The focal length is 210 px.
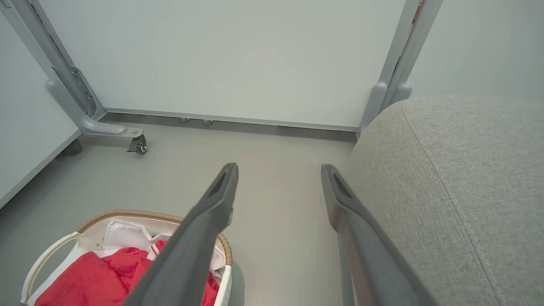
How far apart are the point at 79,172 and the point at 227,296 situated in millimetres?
666

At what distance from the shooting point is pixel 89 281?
1.027 feet

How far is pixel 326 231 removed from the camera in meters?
0.513

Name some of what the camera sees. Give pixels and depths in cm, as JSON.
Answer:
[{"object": "large grey fabric seat cushion", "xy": [467, 179], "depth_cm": 20.8}]

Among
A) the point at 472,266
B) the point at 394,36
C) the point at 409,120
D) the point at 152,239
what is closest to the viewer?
the point at 472,266

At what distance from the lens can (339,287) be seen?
428 millimetres

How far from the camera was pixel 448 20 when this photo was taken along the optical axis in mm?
456

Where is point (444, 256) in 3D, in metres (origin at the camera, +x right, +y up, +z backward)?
(0.156, -0.095, -0.183)

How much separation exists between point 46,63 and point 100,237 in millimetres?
532

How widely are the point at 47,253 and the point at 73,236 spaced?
0.138 feet

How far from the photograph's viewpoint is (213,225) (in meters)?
0.078

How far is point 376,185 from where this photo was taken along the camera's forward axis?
0.978 feet

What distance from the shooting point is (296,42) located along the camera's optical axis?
53.2cm

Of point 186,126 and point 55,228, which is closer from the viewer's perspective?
point 55,228

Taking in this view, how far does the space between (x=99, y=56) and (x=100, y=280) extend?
64.3 centimetres

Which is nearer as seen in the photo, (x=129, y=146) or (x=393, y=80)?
(x=393, y=80)

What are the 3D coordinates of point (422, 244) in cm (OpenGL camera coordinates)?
(15.0, -9.3, -20.4)

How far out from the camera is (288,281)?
0.437 m
